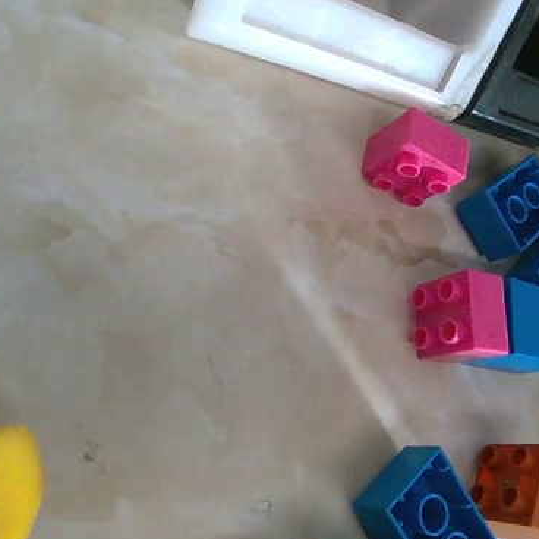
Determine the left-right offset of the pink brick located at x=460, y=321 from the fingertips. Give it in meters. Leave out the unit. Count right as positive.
0.051
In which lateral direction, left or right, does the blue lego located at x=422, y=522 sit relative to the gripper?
right
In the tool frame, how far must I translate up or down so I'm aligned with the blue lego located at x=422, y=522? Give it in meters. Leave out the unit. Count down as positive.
0.100
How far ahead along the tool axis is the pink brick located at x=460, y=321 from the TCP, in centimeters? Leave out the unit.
11.6
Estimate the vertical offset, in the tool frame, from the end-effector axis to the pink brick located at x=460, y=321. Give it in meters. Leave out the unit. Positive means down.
0.049
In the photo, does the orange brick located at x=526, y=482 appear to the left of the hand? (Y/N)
N.
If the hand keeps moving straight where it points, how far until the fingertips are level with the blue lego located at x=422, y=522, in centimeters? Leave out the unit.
6.8
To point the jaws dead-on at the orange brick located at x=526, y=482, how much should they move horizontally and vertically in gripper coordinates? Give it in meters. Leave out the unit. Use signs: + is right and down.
[0.075, 0.102]
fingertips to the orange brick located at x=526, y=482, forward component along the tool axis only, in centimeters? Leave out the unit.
8.7
